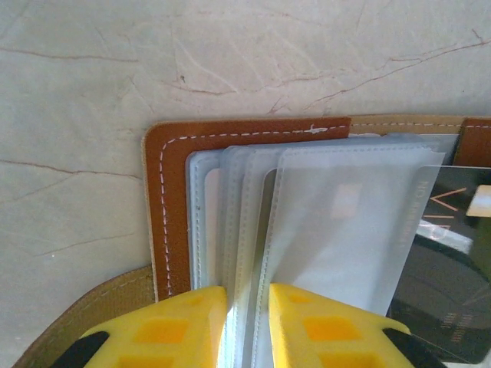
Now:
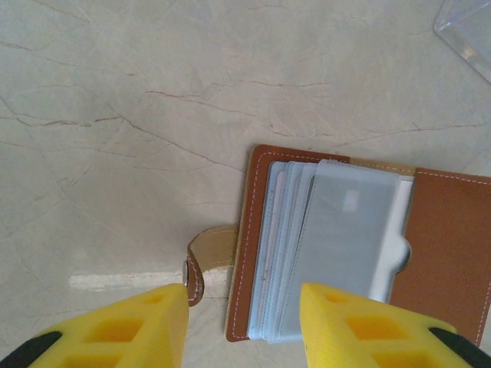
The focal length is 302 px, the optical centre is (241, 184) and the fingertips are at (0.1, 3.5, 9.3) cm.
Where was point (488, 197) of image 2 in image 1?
out of view
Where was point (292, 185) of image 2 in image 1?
[235, 192]
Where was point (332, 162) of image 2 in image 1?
[307, 145]
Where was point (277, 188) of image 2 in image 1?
[208, 201]
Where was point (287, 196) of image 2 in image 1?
[226, 212]
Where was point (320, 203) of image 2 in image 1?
[290, 215]
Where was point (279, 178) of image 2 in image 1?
[210, 182]
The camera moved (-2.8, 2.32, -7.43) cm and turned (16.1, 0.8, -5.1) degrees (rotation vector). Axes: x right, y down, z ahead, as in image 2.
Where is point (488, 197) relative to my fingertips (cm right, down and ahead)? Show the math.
Match in image 1: out of view, so can't triangulate
Depth by eye ≈ 17.0 cm
Right of the camera ≈ 14.1 cm
Down from the camera ≈ 0.7 cm
From the fingertips = (right, down, depth) - fingertips = (14.1, 0.7, 17.0) - (0.1, 3.5, 9.3) = (14.0, -2.8, 7.7) cm
Is that point where the fingertips would close? no
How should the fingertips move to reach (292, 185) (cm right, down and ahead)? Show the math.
Match in image 1: (235, 192)
Lens distortion: small
With the camera's turn undone = (235, 192) rotated by (-16.1, -0.8, 5.1) degrees = (226, 279)
Parallax in y = 279 - 185 = 94 px
Pixels from centre = 279 - 184 = 95 px
Depth = (focal length · move down - pixels from centre · move ahead) / parallax = (302 · 2.32 - 95 · (-7.43)) / 94 = (700.64 - (-705.85)) / 94 = 1406.49 / 94 = 15.0 cm
Right of the camera = (x - centre x) · depth / focal length = (292 - 241) · 15.0 / 302 = 2.5 cm
Down from the camera = (y - centre y) · depth / focal length = (185 - 184) · 15.0 / 302 = 0.0 cm
From the fingertips = (right, down, depth) - fingertips = (2.5, 0.0, 15.0) - (0.1, 3.5, 9.3) = (2.4, -3.5, 5.7) cm
Is that point where the fingertips would close? no
